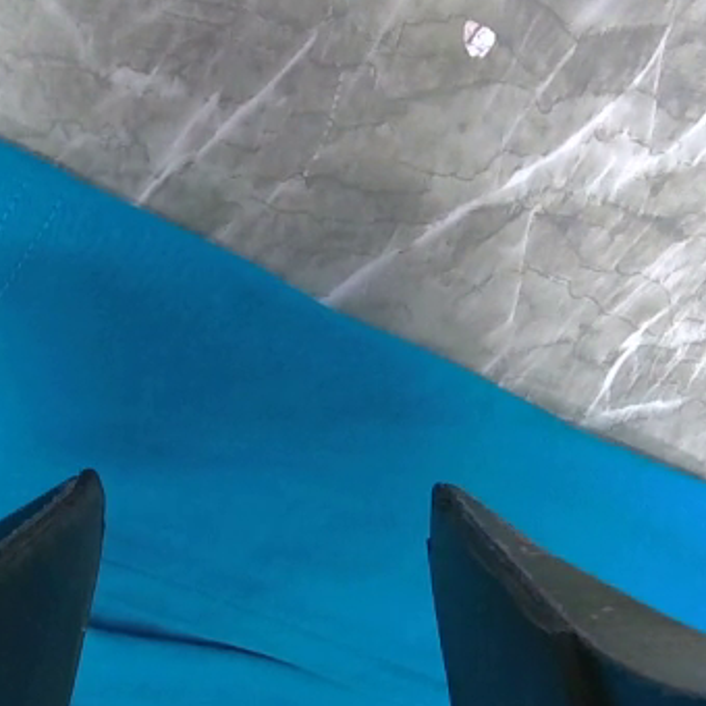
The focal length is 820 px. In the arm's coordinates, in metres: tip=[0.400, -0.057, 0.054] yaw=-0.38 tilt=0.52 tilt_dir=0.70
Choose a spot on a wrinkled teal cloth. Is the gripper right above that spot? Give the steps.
Wrinkled teal cloth: pixel (19, 333)
Where the gripper would land: (225, 407)
Error right in the picture ≈ -0.042 m
Error up in the picture ≈ 0.021 m
Picture right, in the arm's axes = (cos(yaw), sin(yaw)) = (cos(-0.38), sin(-0.38)) = (0.929, -0.371)
Picture up, in the arm's axes = (-sin(yaw), cos(yaw)) = (0.371, 0.929)
Move = error right * picture right + error up * picture up = -0.042 * (0.929, -0.371) + 0.021 * (0.371, 0.929) = (-0.031, 0.035) m
Goal = tip + move = (0.400, -0.057) + (-0.031, 0.035) = (0.369, -0.022) m
Distance to move = sqrt((-0.031)^2 + 0.035^2) = 0.047 m
Lined up (within 0.02 m)? 0.047 >= 0.02, so no
